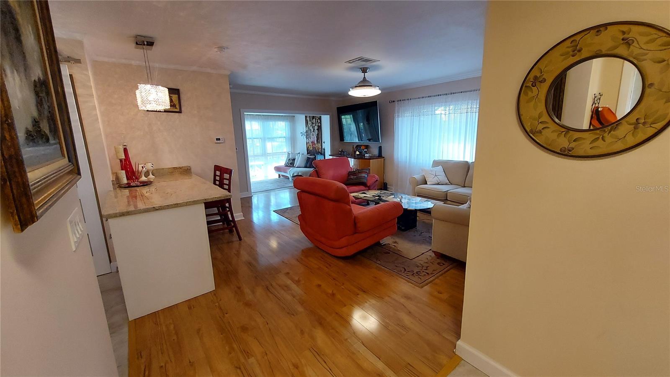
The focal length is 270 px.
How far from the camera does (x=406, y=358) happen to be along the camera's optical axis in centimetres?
166

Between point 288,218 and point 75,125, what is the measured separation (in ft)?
9.01

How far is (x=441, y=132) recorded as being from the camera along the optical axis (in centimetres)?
515

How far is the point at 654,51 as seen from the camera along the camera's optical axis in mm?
917

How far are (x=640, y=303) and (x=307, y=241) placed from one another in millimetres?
2858

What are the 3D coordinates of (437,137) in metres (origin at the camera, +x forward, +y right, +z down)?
(5.23, 2.02, -1.01)

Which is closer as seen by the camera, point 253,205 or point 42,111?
point 42,111

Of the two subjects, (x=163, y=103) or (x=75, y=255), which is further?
(x=163, y=103)

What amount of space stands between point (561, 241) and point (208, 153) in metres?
3.95

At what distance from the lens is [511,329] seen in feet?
4.70

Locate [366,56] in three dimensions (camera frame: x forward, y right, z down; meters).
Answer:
(3.22, 0.38, -1.60)

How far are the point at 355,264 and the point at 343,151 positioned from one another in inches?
191

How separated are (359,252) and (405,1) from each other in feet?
7.86

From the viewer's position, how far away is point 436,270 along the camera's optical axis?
2.66m

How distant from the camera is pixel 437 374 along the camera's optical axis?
5.08 ft

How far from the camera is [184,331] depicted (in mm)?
1913

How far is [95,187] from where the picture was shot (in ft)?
8.59

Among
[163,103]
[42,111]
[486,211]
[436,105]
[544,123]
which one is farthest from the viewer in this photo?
[436,105]

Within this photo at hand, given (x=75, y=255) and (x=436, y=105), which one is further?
(x=436, y=105)

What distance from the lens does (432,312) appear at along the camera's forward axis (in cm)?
207

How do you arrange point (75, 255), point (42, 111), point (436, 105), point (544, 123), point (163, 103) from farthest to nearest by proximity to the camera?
point (436, 105)
point (163, 103)
point (544, 123)
point (75, 255)
point (42, 111)

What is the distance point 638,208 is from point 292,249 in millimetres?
2839

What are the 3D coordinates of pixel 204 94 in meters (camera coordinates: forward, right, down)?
(3.68, -1.80, -1.30)
